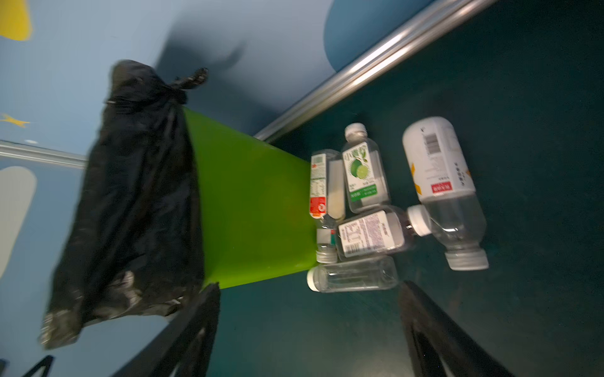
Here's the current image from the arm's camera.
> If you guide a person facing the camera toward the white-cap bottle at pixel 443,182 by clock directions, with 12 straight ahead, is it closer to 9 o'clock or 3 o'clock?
9 o'clock
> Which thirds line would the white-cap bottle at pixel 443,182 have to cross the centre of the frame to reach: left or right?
left
